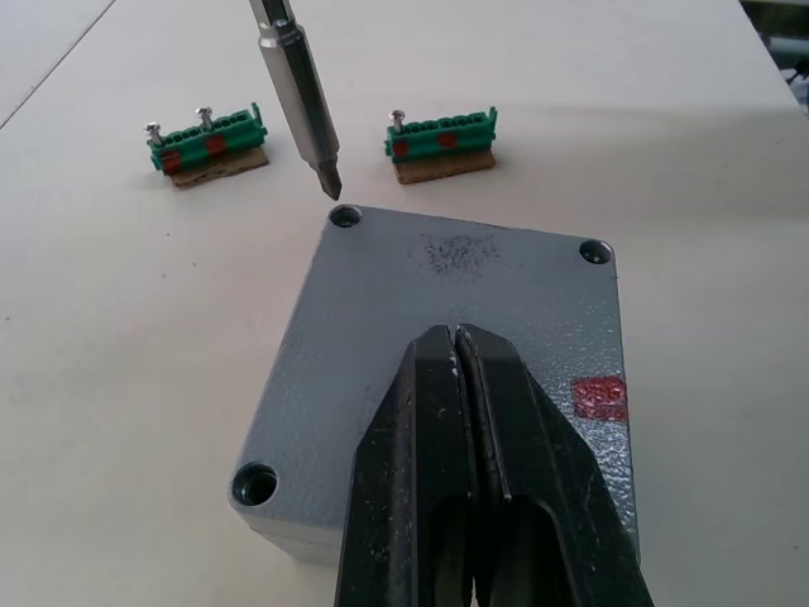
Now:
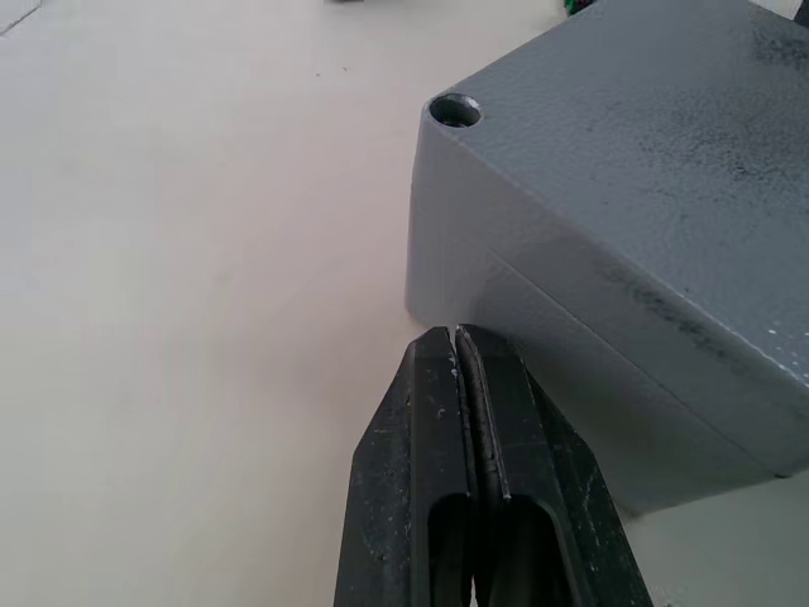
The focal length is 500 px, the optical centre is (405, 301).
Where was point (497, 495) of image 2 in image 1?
on the gripper
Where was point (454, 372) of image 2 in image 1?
on the gripper
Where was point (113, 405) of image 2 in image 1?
out of view
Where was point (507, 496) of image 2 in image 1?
on the gripper
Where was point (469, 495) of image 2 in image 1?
on the gripper
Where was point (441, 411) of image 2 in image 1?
on the gripper
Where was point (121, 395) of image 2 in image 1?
out of view
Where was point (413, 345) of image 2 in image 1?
on the gripper
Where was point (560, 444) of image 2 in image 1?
on the gripper
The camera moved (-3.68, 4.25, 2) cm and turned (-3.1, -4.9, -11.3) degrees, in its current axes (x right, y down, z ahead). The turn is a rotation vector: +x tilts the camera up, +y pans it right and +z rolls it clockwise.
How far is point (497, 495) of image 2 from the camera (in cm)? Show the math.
In image 1: it moves with the camera, so can't triangulate
Depth by eye ≈ 5.7 cm
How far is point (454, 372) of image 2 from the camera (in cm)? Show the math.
In image 1: it moves with the camera, so can't triangulate
Depth by eye ≈ 7.5 cm
